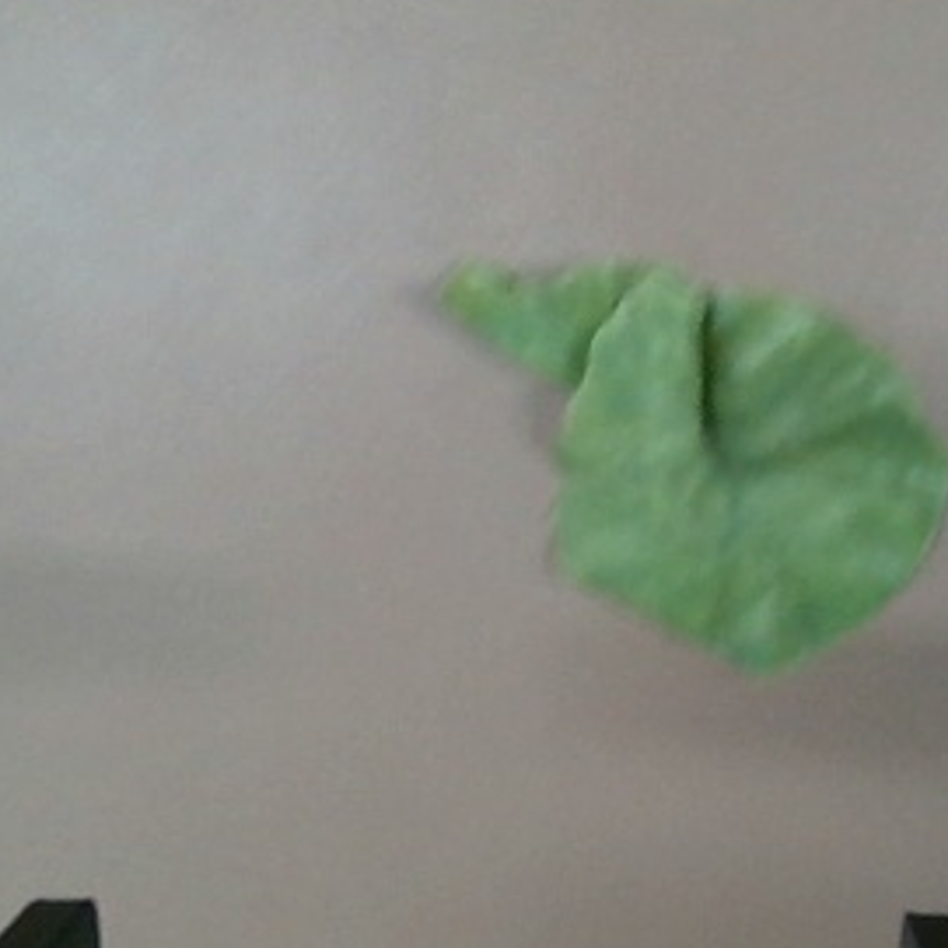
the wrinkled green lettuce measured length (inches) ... 5.6
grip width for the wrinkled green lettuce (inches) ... 3.7
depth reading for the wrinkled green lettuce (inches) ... 14.8
